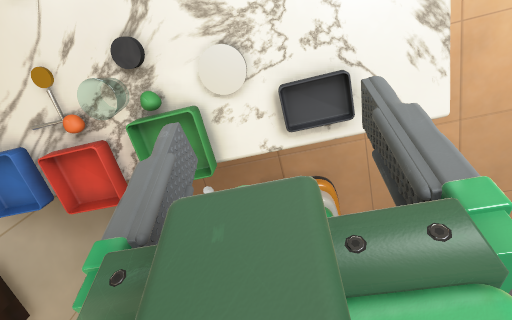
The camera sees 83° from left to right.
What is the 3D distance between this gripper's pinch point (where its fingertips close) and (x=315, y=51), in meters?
0.291

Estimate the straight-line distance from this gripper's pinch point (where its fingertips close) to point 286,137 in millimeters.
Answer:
305

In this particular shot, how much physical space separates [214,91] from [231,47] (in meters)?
0.067

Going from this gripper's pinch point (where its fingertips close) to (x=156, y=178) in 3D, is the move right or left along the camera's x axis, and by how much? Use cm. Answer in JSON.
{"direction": "left", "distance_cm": 5.0}

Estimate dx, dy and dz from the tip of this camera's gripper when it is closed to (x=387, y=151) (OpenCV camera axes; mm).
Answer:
(46, 16, -37)

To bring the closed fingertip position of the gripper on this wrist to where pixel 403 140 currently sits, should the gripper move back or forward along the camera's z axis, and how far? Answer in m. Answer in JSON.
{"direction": "back", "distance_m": 0.056}

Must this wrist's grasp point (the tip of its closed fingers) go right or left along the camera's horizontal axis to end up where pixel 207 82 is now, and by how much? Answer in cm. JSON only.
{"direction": "left", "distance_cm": 7.9}

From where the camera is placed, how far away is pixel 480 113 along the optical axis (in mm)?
1235

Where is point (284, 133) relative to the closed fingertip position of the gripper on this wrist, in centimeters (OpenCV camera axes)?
(3.7, -2.2, 30.0)

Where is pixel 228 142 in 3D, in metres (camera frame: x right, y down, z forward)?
(-0.045, -0.028, 0.470)

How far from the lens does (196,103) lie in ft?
1.471

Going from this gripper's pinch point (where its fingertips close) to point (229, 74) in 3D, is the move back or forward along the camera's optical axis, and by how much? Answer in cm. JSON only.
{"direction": "forward", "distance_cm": 26.0}

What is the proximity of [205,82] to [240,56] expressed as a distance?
0.064m

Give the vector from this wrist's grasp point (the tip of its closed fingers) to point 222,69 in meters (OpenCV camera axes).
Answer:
(-0.056, -0.110, 0.258)

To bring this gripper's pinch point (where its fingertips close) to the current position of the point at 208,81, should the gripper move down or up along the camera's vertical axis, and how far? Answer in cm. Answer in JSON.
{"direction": "up", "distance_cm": 9.5}

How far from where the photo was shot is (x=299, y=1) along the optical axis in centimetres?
38.3

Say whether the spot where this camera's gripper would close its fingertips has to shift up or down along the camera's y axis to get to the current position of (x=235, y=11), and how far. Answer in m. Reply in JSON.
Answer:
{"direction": "up", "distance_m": 0.182}

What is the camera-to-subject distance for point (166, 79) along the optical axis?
17.21 inches

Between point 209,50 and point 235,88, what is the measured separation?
0.206 feet

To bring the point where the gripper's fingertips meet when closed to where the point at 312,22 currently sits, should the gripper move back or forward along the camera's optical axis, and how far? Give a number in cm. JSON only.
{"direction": "forward", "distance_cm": 23.5}
